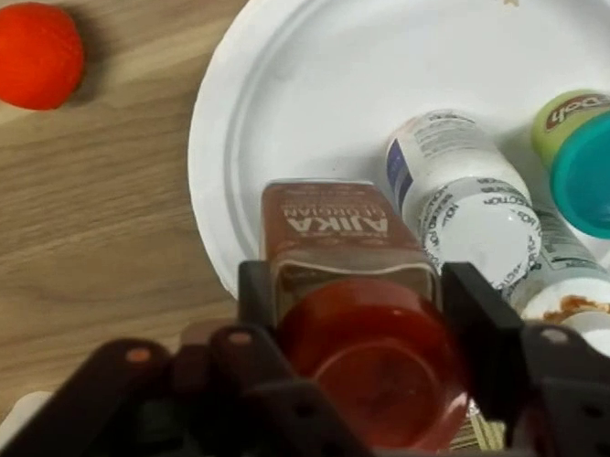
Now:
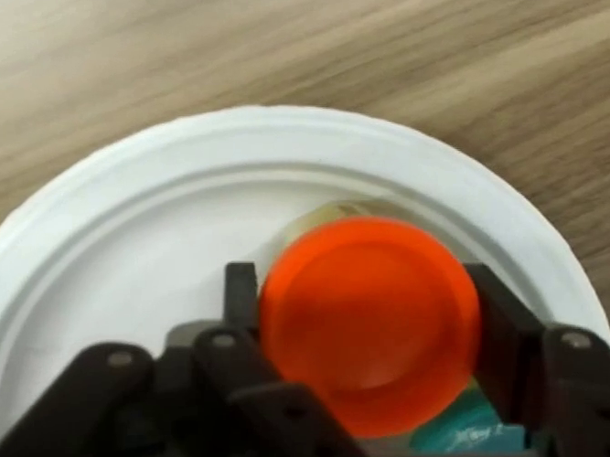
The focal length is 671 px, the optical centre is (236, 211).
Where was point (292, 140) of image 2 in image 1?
out of view
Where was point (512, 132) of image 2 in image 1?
out of view
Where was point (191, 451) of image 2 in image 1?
on the gripper
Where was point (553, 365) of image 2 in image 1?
on the gripper
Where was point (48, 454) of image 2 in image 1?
on the gripper
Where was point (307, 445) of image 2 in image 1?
on the gripper
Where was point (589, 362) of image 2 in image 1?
on the gripper
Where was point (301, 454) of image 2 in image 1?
on the gripper
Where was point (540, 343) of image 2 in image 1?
on the gripper
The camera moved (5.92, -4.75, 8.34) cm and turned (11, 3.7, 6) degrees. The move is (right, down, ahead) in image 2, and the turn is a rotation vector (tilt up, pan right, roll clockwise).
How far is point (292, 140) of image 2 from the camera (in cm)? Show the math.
Match in image 1: out of view, so can't triangulate
Depth ≈ 18.4 cm
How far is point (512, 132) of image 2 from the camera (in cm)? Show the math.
Match in image 1: out of view, so can't triangulate
Depth ≈ 20.4 cm
